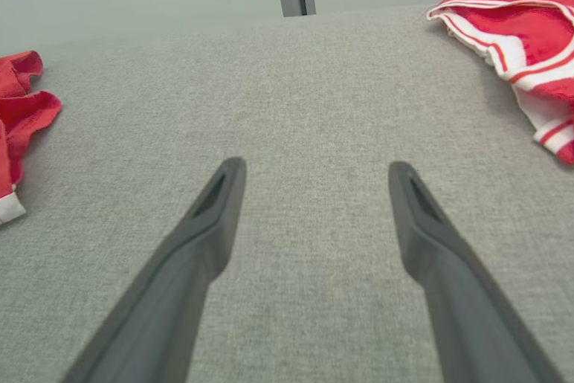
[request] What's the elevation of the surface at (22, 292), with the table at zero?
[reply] Around 0.000 m
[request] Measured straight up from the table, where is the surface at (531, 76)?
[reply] Around 0.028 m
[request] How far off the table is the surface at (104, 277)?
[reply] Around 0.000 m
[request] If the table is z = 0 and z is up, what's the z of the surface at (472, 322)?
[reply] Around 0.076 m
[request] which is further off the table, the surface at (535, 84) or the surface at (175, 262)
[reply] The surface at (175, 262)
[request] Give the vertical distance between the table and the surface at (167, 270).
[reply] Around 0.086 m
